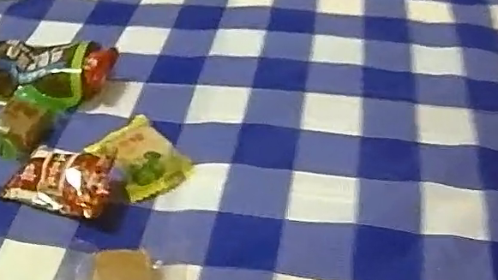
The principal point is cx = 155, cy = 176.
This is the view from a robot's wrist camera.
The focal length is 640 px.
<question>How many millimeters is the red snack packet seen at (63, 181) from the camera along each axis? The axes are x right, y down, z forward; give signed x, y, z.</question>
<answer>(-39, 0, 257)</answer>
